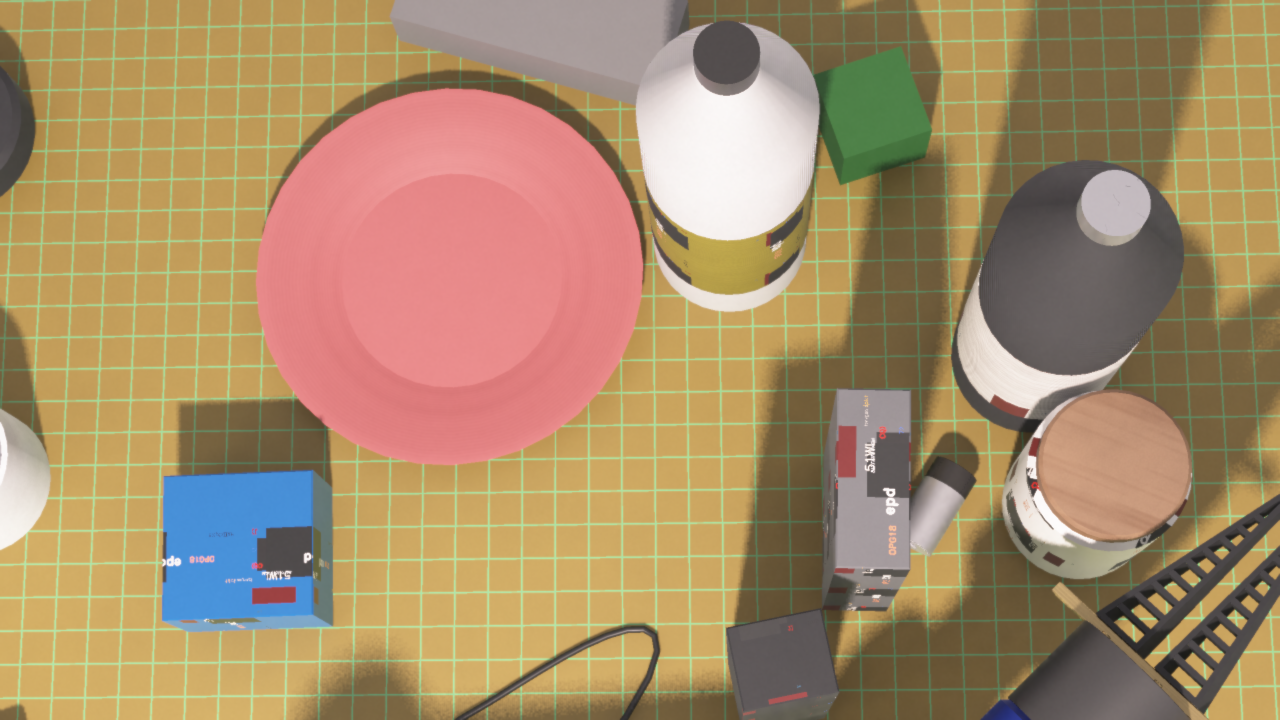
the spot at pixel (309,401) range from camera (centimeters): 130
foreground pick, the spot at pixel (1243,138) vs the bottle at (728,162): bottle at (728,162)
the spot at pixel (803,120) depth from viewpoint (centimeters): 109
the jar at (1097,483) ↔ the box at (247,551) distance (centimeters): 45
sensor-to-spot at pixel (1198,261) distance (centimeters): 132
